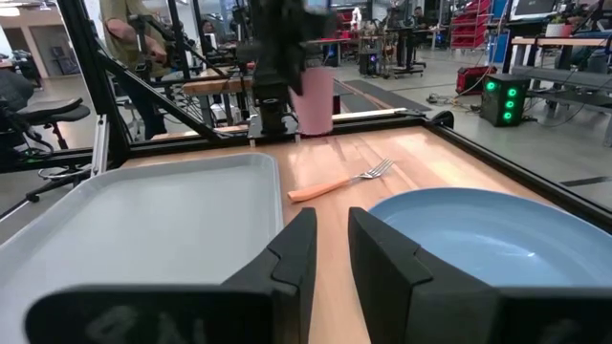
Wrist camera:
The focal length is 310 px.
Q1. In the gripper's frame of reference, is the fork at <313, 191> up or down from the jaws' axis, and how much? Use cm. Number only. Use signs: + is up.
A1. -13.6

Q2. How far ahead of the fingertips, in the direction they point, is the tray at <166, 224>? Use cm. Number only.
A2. 28.7

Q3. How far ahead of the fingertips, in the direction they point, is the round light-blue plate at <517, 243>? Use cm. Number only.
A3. 18.2

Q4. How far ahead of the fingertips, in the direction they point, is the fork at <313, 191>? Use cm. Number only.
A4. 33.5

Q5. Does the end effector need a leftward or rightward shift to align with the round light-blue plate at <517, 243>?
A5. right

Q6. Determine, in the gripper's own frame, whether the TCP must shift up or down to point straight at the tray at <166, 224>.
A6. down

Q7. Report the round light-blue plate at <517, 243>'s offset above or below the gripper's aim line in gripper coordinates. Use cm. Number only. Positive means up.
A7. -12.8

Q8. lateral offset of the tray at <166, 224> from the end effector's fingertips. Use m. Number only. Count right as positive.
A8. -0.209

